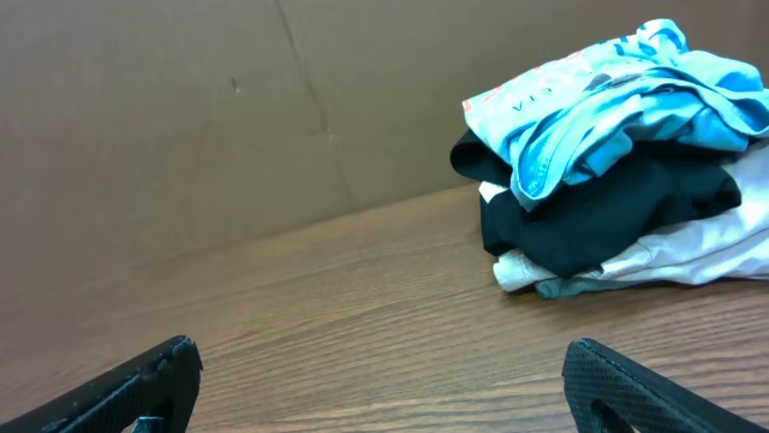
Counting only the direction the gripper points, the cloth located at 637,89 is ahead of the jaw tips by 240 mm.
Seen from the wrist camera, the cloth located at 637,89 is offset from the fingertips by 196 mm right.
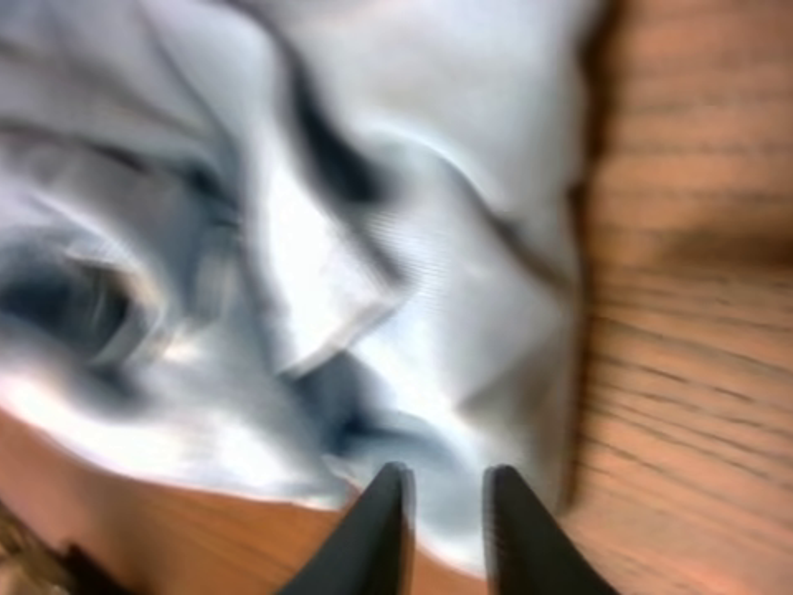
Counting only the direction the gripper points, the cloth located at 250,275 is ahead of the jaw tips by 43 mm.
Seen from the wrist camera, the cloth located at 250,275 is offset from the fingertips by 46 mm left.
